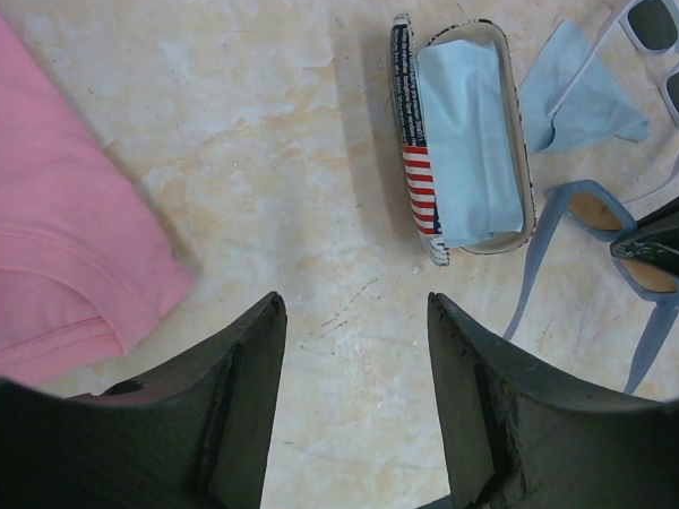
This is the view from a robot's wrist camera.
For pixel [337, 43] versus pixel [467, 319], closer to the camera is pixel [467, 319].
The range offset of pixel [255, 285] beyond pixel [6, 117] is 56mm.
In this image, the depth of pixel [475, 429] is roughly 89mm.
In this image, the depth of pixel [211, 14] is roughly 265mm.
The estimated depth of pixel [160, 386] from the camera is 76mm.
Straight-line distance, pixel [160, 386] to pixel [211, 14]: 257mm.
